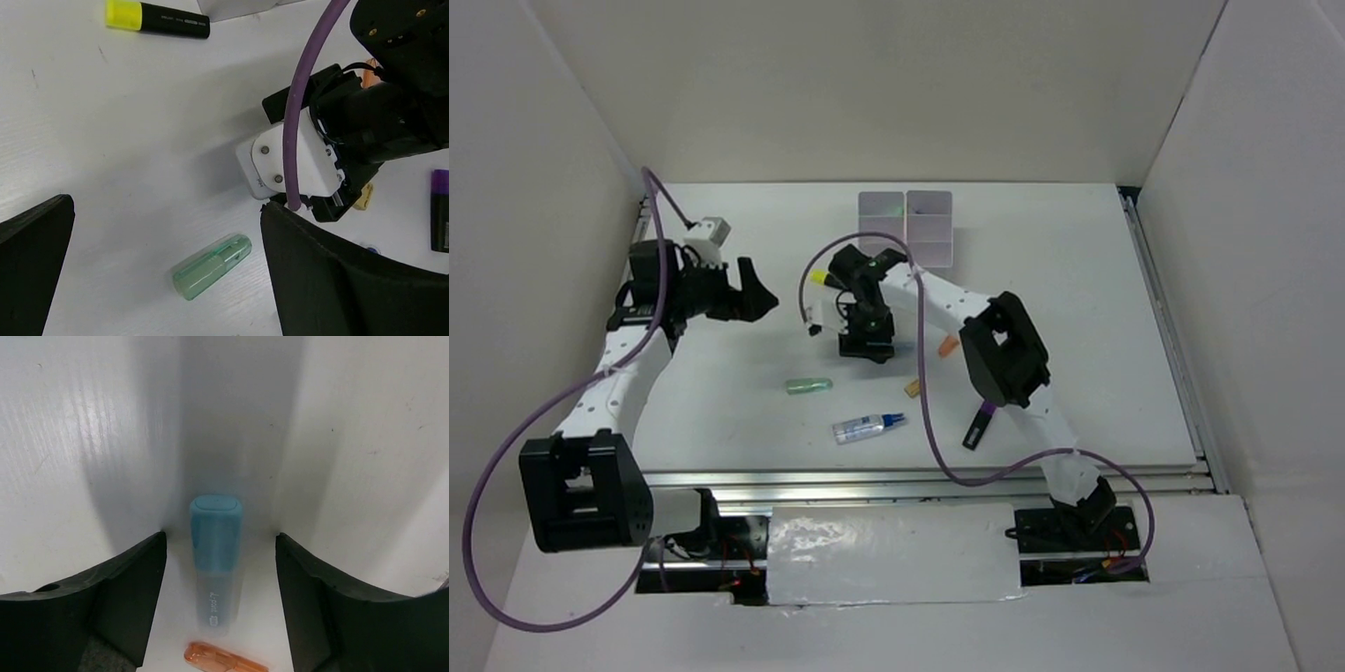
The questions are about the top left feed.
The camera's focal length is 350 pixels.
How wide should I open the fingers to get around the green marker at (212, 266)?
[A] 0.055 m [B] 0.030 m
[B]
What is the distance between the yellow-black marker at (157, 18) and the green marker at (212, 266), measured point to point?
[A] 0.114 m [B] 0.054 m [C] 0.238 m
[C]
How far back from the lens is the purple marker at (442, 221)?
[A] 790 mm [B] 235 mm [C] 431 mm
[C]
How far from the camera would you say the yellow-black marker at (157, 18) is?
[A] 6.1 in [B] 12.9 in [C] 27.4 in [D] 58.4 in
[B]
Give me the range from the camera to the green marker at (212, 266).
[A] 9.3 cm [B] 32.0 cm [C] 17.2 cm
[B]
